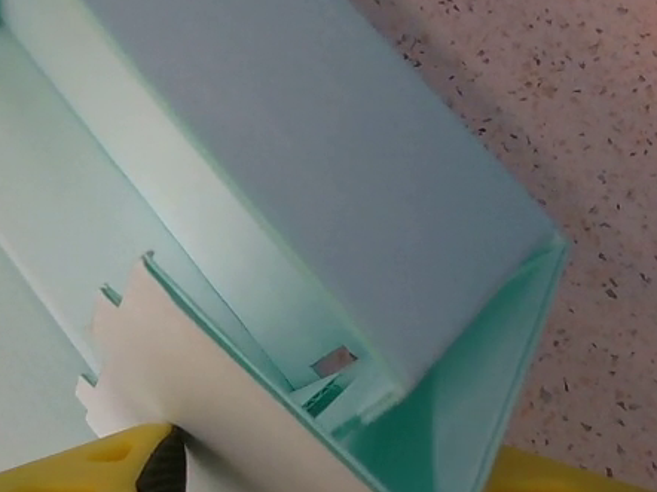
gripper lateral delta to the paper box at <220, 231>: left: 1.8 centimetres
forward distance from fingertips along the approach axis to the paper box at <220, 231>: 7.2 centimetres
